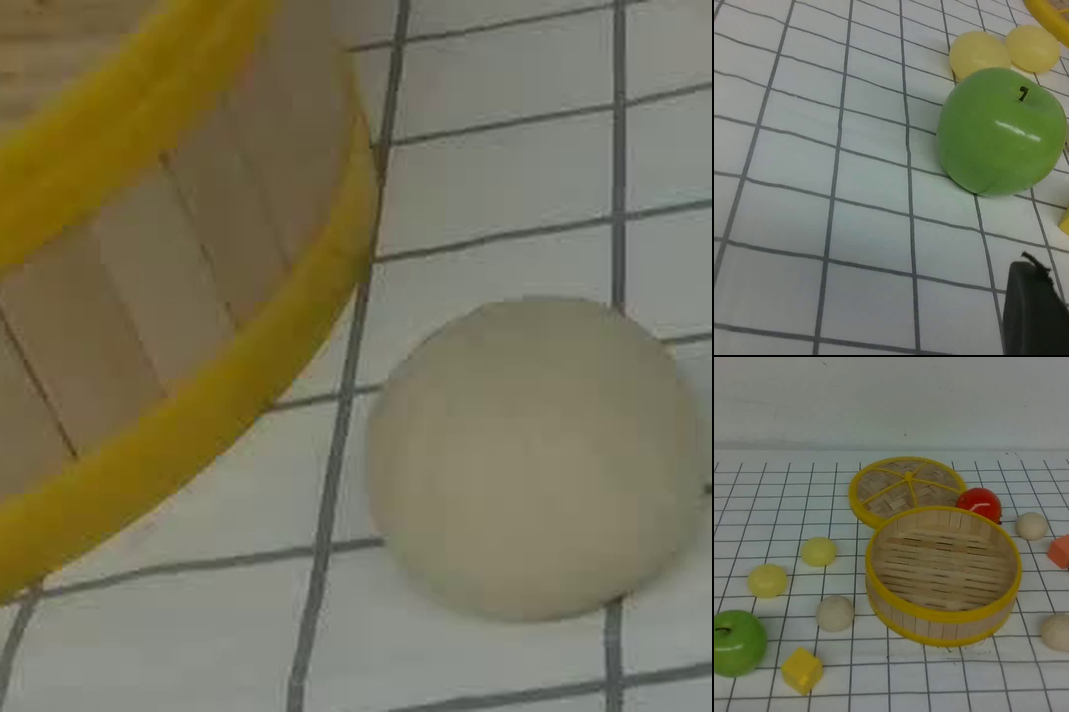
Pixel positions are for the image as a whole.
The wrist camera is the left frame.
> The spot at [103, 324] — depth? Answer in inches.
~14.1in.
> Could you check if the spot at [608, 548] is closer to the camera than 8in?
No.
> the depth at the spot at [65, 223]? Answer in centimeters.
~34.5cm.
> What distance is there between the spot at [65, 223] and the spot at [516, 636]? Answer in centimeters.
~9.2cm.
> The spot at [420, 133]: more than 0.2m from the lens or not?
Yes.
